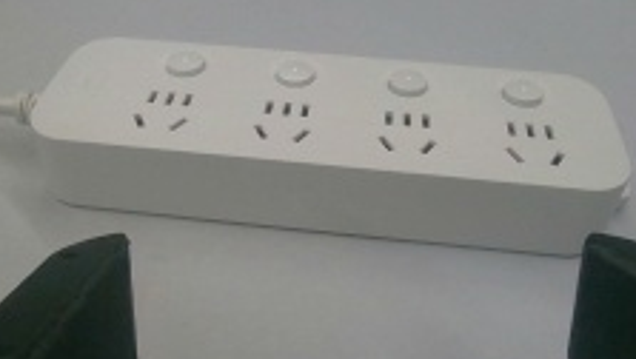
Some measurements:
Would the spot at (634, 292) be more than 5 cm from the camera in this shot? Answer yes or no. -> yes
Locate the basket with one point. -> not found
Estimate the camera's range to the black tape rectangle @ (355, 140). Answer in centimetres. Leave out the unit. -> can't see any black tape rectangle
Measure the spot at (226, 84) to the spot at (52, 206), straight line. Answer in centimetres. Leave out the unit. -> 7.8
Locate the strip with one point. -> (329, 146)
